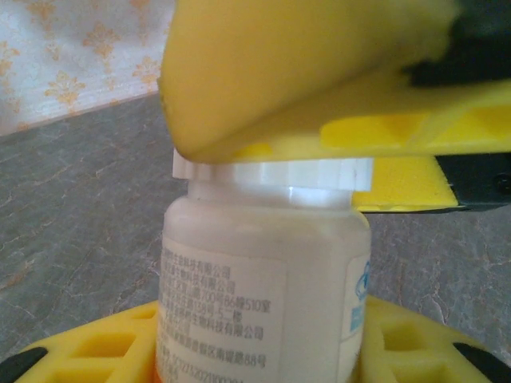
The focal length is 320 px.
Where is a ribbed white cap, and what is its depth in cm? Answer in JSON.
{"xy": [339, 173], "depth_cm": 5.7}
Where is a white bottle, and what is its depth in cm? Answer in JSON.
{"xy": [265, 257], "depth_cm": 5.1}
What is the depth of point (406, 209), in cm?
9.7
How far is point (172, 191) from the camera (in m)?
0.393
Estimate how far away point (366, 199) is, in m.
0.095
